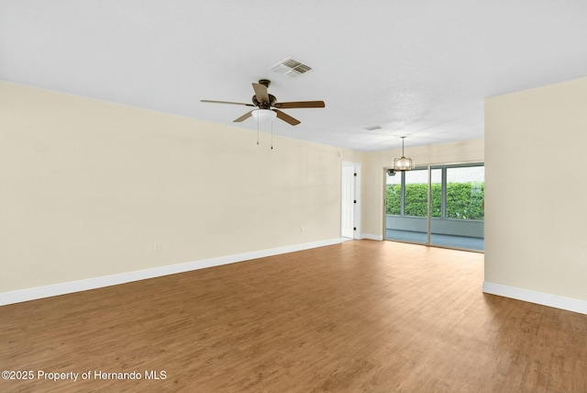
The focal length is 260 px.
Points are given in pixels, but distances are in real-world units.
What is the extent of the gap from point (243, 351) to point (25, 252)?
3197 millimetres

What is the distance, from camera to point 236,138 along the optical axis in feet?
17.4

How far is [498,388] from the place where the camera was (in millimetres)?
1783

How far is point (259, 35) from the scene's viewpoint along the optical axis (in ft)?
7.45

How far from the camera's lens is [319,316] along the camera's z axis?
287 centimetres

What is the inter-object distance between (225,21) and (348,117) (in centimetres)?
289

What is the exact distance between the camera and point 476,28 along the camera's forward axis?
2.17m

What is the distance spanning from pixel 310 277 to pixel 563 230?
328 cm

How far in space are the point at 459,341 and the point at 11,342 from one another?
4007 mm

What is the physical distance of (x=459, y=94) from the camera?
139 inches

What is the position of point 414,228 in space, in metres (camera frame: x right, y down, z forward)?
(4.29, 1.13, 9.40)

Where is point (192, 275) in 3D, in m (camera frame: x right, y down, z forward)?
(-1.67, 1.31, 4.36)

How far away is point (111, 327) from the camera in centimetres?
263

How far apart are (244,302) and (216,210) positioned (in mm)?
2213

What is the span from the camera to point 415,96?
12.0 feet

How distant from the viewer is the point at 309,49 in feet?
8.16

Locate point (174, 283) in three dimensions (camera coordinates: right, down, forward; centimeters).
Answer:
(-179, 131, 398)

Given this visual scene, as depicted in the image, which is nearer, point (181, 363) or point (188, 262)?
point (181, 363)

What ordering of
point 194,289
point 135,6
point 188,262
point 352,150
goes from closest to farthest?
point 135,6, point 194,289, point 188,262, point 352,150

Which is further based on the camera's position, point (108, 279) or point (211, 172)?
point (211, 172)

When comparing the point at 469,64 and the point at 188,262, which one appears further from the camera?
the point at 188,262

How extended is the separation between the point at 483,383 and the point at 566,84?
3532 mm

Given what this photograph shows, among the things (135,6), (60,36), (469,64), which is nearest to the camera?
(135,6)
